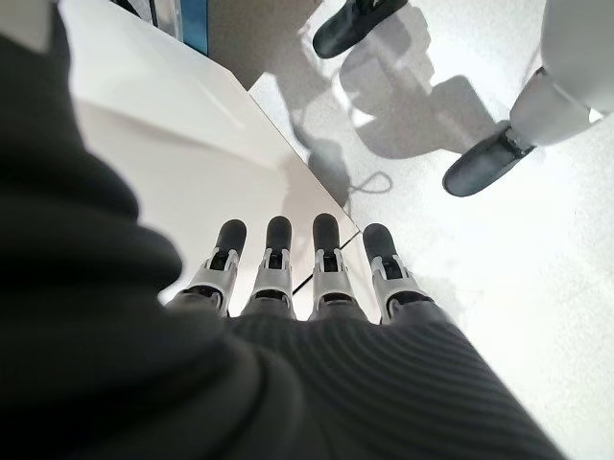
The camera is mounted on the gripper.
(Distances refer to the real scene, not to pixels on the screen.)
Measured point to point, the spot at [559, 174] and the spot at [496, 358] are 30.6 cm apart.
In this image, the depth of the spot at [496, 358] is roughly 46.7 cm.
The estimated depth of the spot at [447, 254] from the camera is 48.5 cm.
The nearer to the camera, of the spot at [368, 130] and the spot at [116, 14], is the spot at [116, 14].
The camera is separated from the spot at [321, 144] by 55.1 cm.
The segment joining the spot at [321, 144] and the spot at [116, 14] has a length of 36.0 cm.
The scene depth at the spot at [559, 174] is 41.4 cm.
